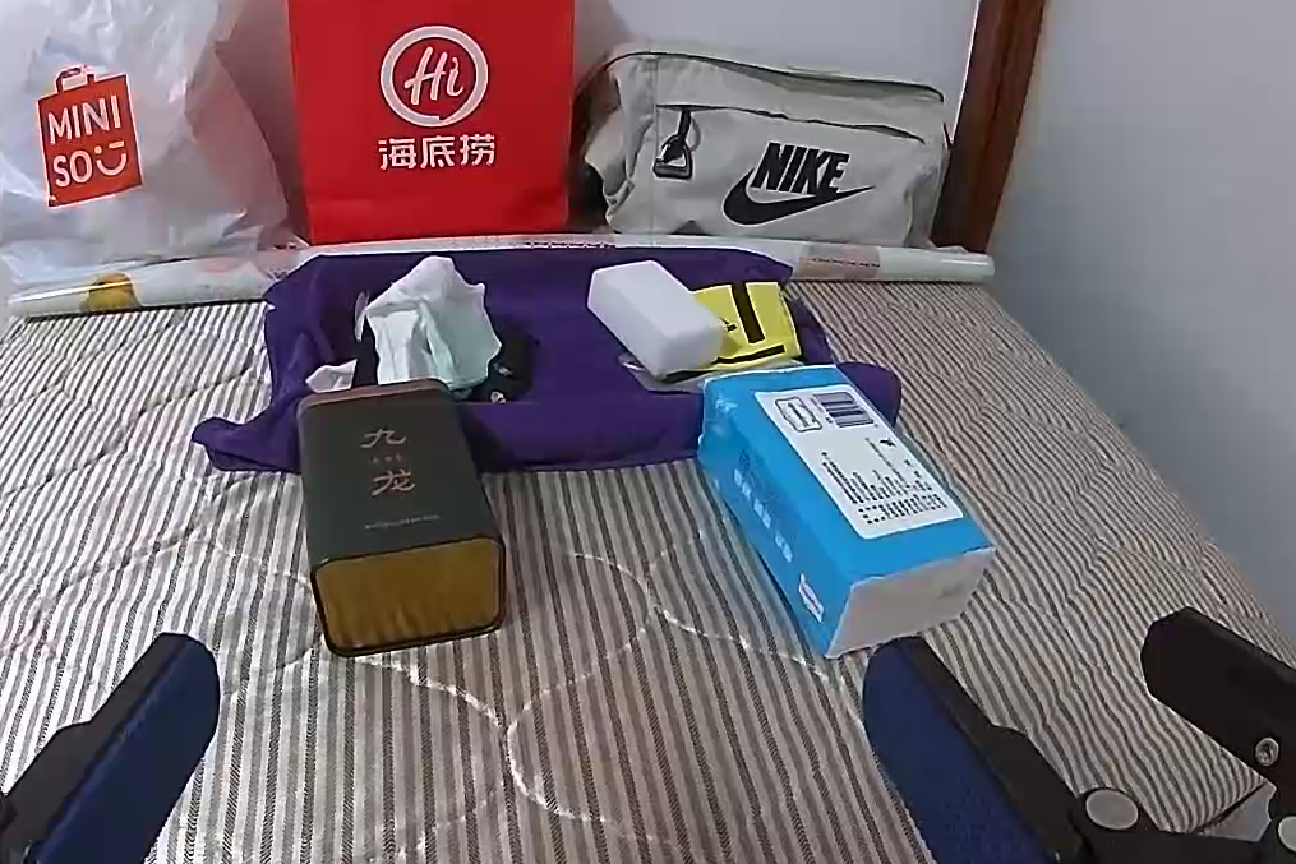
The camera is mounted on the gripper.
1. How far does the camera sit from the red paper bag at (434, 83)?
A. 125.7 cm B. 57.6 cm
B
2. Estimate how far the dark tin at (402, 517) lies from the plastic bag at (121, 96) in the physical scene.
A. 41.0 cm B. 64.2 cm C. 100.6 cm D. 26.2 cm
A
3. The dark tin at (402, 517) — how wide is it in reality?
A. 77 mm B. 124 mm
A
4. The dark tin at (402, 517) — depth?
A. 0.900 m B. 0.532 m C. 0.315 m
C
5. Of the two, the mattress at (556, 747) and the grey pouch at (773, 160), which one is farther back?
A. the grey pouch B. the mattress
A
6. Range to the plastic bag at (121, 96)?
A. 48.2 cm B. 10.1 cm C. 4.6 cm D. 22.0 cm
A
